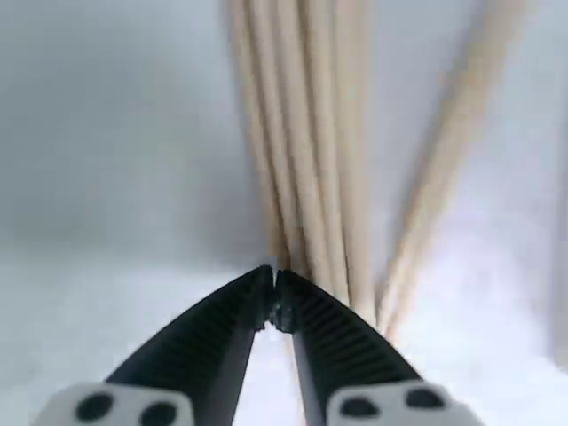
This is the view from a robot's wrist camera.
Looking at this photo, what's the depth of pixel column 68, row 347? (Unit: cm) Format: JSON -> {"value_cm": 15.4}
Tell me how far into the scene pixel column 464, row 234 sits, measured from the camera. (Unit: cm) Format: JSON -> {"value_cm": 14.3}
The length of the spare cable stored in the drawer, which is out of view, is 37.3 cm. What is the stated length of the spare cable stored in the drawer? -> 37.3 cm
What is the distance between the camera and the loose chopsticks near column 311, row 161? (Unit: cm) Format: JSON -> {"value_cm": 12.8}
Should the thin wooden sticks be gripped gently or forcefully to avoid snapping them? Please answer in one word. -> Gently
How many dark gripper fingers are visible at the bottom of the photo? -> There are two dark gripper fingers visible.
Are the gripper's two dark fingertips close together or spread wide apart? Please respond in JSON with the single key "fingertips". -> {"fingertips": "close together"}
